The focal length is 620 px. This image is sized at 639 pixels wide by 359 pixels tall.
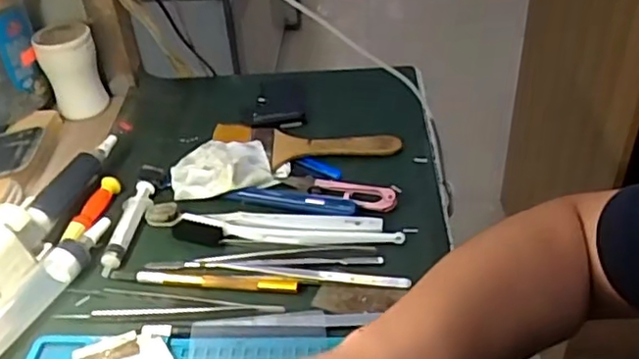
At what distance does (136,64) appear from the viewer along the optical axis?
0.647 meters

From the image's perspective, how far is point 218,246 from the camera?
0.459 m

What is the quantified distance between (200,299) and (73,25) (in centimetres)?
32.2

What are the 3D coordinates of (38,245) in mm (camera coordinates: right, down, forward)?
(-206, 49, 457)

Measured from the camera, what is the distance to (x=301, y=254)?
0.448 metres

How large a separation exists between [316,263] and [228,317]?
0.243 ft

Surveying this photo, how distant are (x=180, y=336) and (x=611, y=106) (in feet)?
2.317

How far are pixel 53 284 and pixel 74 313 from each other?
0.121 feet

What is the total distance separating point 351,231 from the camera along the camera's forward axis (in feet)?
1.501

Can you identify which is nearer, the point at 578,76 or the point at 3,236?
the point at 3,236

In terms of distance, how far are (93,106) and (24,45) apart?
3.50 inches

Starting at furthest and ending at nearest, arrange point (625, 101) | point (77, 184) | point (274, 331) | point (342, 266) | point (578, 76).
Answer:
point (578, 76)
point (625, 101)
point (77, 184)
point (342, 266)
point (274, 331)

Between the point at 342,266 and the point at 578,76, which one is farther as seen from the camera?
the point at 578,76

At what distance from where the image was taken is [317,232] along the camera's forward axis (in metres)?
0.461

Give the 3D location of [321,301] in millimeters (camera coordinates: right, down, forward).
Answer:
(2, 81, 414)

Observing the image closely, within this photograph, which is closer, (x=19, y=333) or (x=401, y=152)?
(x=19, y=333)

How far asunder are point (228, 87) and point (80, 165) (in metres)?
0.185

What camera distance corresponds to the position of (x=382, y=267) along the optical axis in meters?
0.432

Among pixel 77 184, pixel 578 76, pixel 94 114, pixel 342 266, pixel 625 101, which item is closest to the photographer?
pixel 342 266

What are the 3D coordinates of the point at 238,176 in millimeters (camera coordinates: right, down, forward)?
(-64, -3, 495)

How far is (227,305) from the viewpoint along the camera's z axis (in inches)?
16.19

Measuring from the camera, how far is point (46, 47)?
573mm

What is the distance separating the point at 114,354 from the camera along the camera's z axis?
15.35 inches
